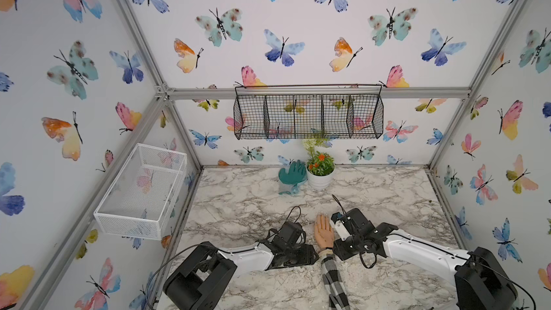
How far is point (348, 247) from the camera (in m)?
0.762
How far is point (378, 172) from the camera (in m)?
1.217
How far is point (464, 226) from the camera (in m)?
1.039
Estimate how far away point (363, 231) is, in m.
0.682
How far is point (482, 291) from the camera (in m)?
0.434
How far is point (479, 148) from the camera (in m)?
0.951
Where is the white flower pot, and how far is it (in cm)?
(318, 182), 109.8 cm
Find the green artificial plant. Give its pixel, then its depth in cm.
(320, 164), 100.1 cm
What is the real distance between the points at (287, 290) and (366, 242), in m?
0.373
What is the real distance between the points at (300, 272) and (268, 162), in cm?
60.1
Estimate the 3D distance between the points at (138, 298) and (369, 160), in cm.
111.9
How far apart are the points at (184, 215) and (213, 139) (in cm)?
37.4
